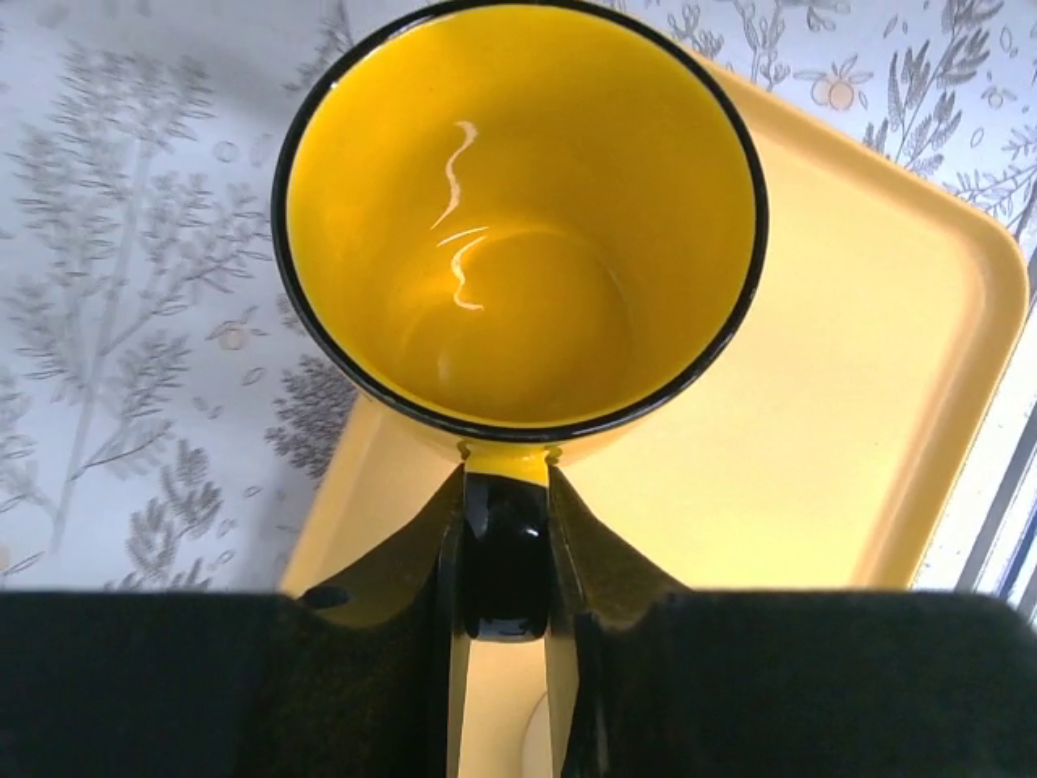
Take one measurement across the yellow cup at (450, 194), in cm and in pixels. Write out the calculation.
True size: about 8.5 cm
Edges: (317, 83), (683, 388)
Size in pixels = sqrt((683 - 317)^2 + (388 - 83)^2) = 476 px
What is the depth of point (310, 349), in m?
0.217
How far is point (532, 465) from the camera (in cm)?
11.9
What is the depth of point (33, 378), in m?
0.204
